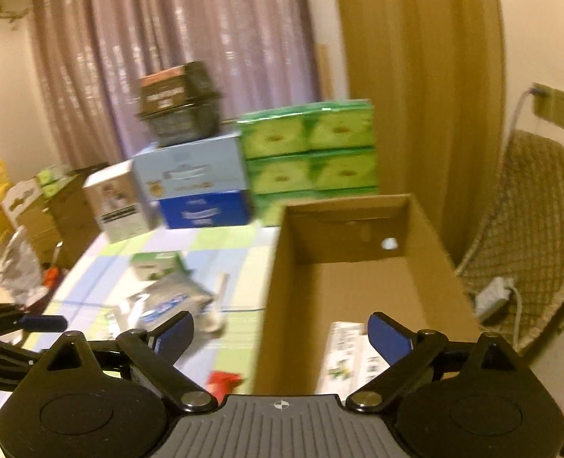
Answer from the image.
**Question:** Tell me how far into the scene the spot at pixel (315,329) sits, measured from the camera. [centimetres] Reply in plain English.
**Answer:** That's 41.1 centimeters.

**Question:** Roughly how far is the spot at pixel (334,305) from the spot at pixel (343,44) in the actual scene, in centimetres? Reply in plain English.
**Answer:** About 60.7 centimeters.

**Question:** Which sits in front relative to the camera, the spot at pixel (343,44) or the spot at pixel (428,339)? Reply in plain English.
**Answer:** Looks like the spot at pixel (428,339).

